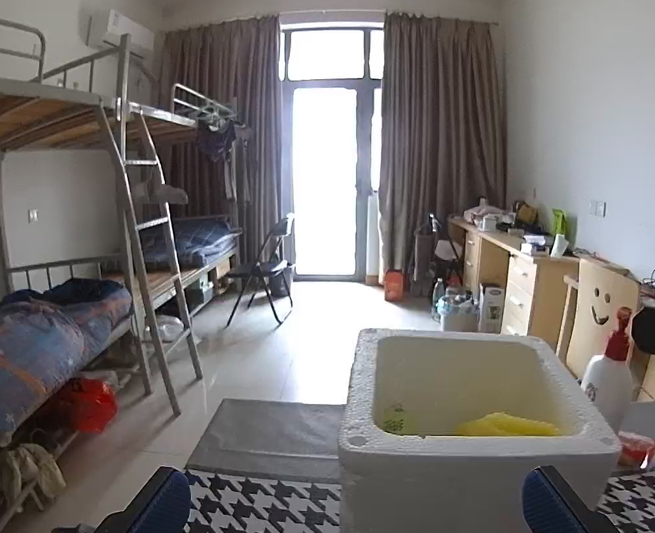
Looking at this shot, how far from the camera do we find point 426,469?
183 millimetres

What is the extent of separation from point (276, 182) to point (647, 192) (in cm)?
289.5

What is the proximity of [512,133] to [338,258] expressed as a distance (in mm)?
2022

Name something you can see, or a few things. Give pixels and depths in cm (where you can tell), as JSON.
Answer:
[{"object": "red trigger", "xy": [618, 344], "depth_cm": 31.0}, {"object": "white foam box", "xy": [457, 486], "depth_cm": 18.2}, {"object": "yellow foam net sleeve", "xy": [506, 425]}, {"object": "small red packet", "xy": [637, 450], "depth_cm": 33.2}]

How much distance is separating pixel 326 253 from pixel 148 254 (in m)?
1.712

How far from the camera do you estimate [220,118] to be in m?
2.789

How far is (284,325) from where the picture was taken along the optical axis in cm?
281.1

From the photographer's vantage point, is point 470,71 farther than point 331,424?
Yes

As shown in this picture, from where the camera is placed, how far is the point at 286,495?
1.125 feet

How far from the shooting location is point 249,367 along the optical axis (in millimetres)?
2194

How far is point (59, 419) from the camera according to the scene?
1.364m

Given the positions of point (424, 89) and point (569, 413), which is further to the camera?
point (424, 89)

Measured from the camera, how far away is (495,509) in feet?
0.600

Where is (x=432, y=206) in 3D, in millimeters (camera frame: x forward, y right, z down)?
(3572, 940, -566)

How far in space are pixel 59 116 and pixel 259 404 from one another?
1.736 metres

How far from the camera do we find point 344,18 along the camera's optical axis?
3334 mm

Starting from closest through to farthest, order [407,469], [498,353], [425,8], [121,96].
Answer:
[407,469]
[498,353]
[121,96]
[425,8]

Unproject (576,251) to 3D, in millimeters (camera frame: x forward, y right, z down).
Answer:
(2008, 1408, -152)
